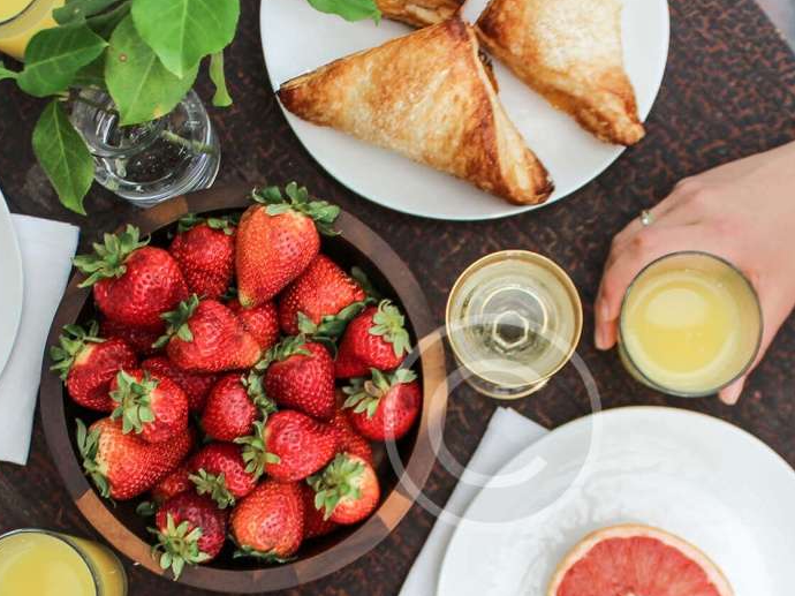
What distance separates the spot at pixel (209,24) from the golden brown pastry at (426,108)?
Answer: 22 cm.
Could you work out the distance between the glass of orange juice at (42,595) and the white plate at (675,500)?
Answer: 35 cm.
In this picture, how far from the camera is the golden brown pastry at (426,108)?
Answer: 66 cm.
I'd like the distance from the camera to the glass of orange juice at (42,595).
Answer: 66 cm.
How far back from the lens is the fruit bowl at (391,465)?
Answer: 65 cm.
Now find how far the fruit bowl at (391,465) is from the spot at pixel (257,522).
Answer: 8 cm.
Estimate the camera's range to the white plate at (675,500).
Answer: 70 cm.
